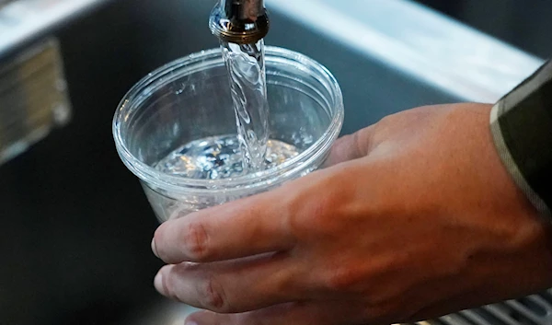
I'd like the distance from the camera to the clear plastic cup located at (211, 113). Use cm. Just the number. 59.1
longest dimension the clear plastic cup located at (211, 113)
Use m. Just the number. 0.113
